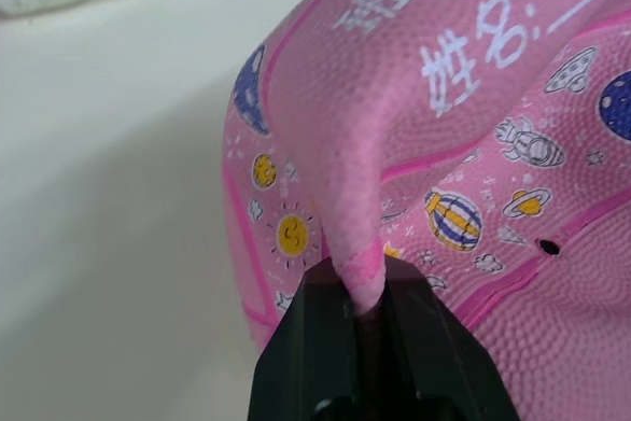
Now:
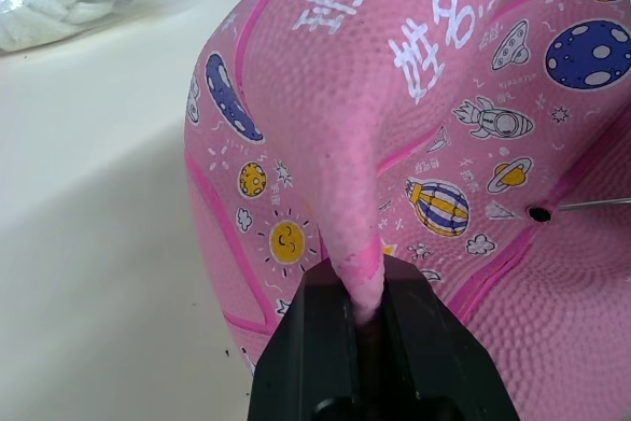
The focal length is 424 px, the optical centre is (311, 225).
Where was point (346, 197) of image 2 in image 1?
moved
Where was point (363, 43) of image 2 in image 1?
moved
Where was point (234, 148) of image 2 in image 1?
moved
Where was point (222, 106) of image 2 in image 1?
hidden
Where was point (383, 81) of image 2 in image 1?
moved
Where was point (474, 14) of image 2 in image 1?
moved
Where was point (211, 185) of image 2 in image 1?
moved
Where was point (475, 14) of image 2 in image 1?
moved
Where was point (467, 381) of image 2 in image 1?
on the gripper
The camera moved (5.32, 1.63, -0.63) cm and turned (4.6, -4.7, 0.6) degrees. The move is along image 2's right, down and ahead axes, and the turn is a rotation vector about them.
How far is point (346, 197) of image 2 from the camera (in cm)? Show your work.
Same point in image 1: it moved, so can't triangulate
Estimated depth: about 7.0 cm
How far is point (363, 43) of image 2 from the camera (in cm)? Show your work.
Same point in image 1: it moved, so can't triangulate
Estimated depth: about 7.8 cm
